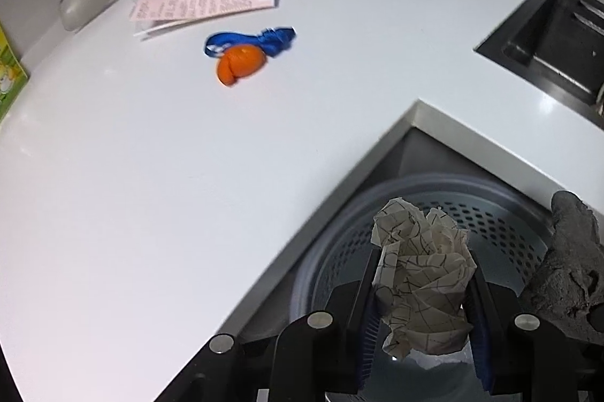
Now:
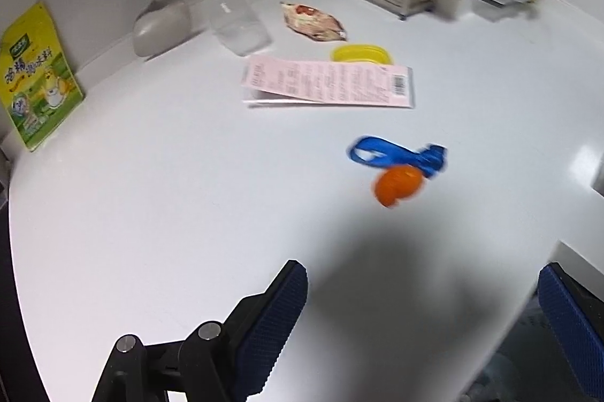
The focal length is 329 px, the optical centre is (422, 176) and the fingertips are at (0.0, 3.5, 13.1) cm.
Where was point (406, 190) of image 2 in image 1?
[244, 68]
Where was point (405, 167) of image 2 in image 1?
[240, 46]
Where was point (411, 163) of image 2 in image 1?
[250, 43]
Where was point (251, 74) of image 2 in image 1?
[137, 10]
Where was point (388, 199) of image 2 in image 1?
[228, 79]
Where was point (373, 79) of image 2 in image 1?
out of view
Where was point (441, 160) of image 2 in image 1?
[283, 39]
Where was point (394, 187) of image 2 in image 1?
[230, 66]
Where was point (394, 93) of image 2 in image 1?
out of view
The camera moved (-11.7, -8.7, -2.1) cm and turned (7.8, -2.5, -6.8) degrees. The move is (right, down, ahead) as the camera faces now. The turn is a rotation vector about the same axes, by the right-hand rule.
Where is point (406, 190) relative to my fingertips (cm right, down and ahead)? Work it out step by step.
Same point in image 1: (244, 68)
Lens distortion: too large to triangulate
Depth ≈ 27.4 cm
Right of the camera = (x - centre x) × depth / focal length = (406 - 422) × 27.4 / 329 = -1.3 cm
Down from the camera = (y - centre y) × depth / focal length = (190 - 176) × 27.4 / 329 = 1.2 cm
Offset = (right, down, depth) - fingertips = (-1.3, 1.2, 27.4) - (0.0, 3.5, 13.1) = (-1.3, -2.3, 14.3) cm
Would the fingertips close on that exact spot? no
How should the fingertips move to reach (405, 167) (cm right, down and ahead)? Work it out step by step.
Same point in image 1: (240, 46)
Lens distortion: too large to triangulate
Depth ≈ 27.6 cm
Right of the camera = (x - centre x) × depth / focal length = (405 - 422) × 27.6 / 329 = -1.4 cm
Down from the camera = (y - centre y) × depth / focal length = (167 - 176) × 27.6 / 329 = -0.8 cm
Offset = (right, down, depth) - fingertips = (-1.4, -0.8, 27.6) - (0.0, 3.5, 13.1) = (-1.4, -4.3, 14.5) cm
Would the fingertips close on that exact spot? no
